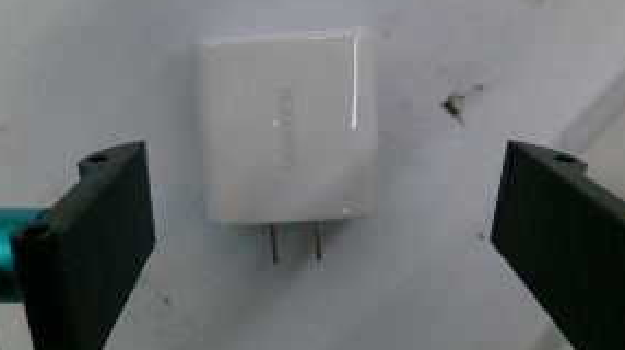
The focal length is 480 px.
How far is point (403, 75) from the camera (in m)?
0.144
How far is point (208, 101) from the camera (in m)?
0.120
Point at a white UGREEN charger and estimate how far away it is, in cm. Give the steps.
Position in the image: (287, 84)
Endpoints: (282, 32), (295, 222)
Size in the image = √((295 - 282)² + (222 - 32)²) = 190 px
Physical size ≈ 4.8 cm
Distance = focal length · physical size / size in the image = 480 · 4.8 / 190 = 12.1 cm
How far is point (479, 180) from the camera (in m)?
0.149
